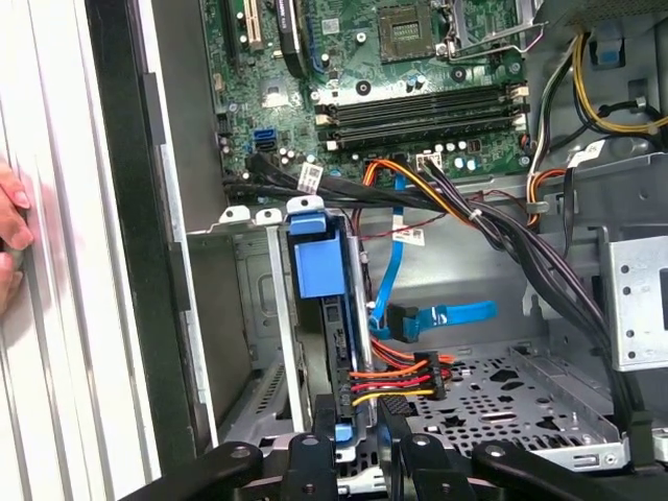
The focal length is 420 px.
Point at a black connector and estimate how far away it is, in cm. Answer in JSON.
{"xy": [432, 370], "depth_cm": 20.9}
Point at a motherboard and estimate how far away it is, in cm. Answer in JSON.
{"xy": [330, 84], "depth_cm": 32.7}
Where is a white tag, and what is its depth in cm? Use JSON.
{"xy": [311, 172], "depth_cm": 26.1}
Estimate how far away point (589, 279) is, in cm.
32.7
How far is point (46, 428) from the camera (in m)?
0.380
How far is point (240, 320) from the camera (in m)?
0.343
